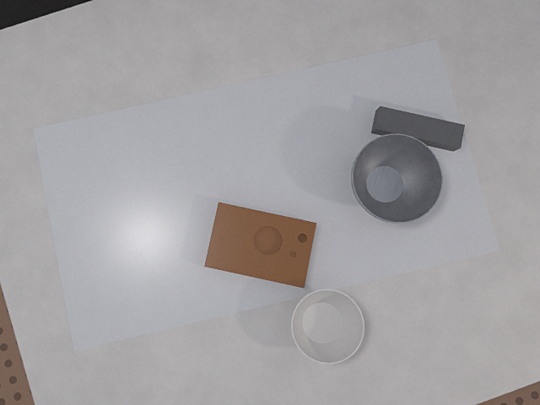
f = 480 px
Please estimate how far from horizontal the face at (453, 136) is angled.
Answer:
0°
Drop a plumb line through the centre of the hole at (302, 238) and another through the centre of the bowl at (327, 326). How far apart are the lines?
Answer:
4 in
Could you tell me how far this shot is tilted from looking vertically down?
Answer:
9°
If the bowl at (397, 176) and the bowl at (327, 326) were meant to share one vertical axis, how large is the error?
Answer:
7 in
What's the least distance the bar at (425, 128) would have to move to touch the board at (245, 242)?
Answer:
5 in
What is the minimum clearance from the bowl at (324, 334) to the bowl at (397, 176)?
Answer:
4 in
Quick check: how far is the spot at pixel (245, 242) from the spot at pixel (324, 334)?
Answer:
6 in
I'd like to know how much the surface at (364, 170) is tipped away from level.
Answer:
42°
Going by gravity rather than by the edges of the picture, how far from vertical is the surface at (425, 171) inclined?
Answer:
32°
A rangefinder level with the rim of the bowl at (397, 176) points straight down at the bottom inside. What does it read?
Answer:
2 in
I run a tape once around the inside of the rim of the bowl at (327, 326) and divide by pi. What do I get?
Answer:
3 in
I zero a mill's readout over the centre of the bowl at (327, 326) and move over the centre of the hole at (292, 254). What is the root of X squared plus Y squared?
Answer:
4 in
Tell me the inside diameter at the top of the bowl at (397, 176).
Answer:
4 in
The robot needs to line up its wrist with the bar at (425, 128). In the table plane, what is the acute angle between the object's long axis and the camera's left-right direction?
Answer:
12°
